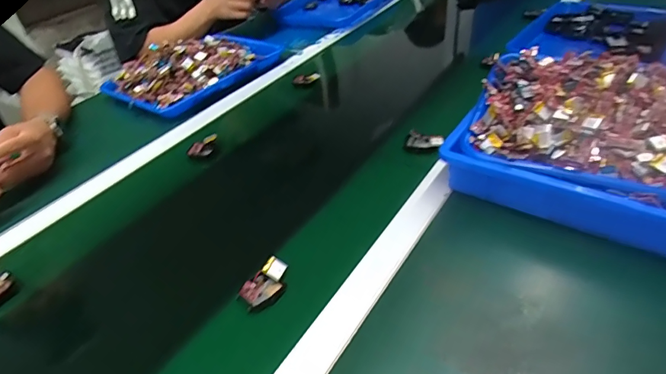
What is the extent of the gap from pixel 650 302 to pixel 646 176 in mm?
129

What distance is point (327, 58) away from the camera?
95.37 inches

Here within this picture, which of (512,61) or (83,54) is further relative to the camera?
(83,54)

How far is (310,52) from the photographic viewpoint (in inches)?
38.89

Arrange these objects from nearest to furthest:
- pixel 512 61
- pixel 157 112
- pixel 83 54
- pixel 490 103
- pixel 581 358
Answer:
pixel 581 358 < pixel 490 103 < pixel 512 61 < pixel 157 112 < pixel 83 54

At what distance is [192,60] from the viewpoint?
86.2cm

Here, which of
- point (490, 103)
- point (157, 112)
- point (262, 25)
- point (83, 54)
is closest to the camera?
point (490, 103)

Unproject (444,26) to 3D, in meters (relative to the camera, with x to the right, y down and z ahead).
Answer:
(0.435, -0.624, 1.687)

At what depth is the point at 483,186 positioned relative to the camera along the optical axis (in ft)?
1.700

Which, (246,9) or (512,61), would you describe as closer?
(512,61)

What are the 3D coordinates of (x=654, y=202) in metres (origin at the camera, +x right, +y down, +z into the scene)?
(0.315, 0.015, 0.425)

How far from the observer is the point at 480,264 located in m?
0.494

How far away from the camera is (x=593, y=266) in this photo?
47.2 centimetres

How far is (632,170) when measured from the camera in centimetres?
46.4

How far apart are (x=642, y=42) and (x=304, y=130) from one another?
136.0 centimetres

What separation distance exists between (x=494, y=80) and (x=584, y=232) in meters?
0.232

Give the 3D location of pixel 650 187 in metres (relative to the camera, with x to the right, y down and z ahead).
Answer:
(0.323, 0.001, 0.440)

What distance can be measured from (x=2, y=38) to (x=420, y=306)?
90.0 centimetres

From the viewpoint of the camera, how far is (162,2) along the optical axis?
3.662ft

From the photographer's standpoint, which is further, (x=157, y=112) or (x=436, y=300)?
(x=157, y=112)

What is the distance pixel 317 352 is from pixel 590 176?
0.463 m

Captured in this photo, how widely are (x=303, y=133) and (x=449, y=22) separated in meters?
0.739

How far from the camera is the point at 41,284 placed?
2.997ft
